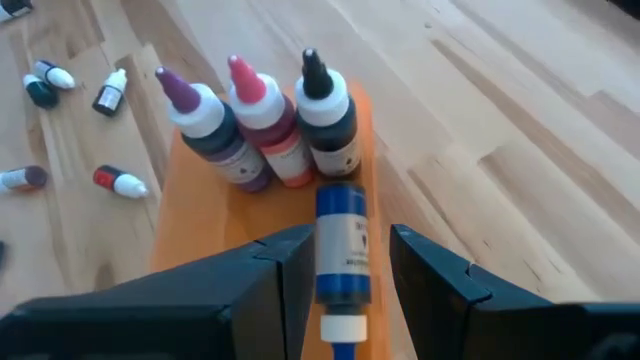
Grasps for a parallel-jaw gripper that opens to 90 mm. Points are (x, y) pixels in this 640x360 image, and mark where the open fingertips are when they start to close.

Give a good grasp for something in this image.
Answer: [[28, 111], [74, 66]]

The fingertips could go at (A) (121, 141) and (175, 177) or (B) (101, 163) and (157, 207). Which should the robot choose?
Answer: B

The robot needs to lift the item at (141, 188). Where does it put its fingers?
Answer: [[112, 207], [140, 165]]

